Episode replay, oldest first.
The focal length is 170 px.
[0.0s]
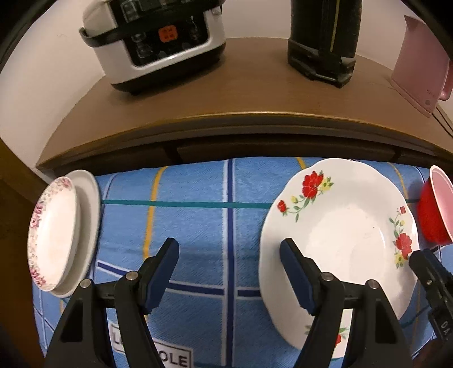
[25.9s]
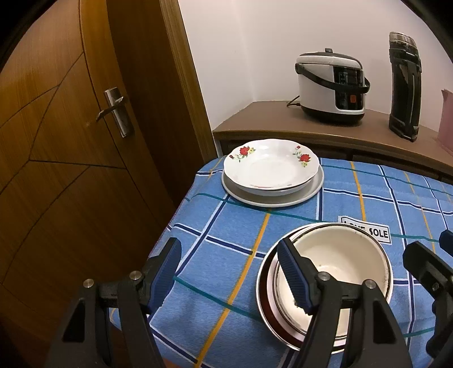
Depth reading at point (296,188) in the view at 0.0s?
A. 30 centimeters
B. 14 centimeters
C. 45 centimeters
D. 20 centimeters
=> B
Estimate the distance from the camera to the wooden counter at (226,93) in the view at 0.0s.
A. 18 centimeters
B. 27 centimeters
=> A
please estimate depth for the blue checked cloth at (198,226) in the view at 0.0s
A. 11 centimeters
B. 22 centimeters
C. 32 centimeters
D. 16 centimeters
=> D
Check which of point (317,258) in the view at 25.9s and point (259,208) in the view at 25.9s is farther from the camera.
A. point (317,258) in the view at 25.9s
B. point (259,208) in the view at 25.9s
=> B
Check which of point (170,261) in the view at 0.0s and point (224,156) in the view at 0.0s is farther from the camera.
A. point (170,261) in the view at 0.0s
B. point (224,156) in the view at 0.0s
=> B
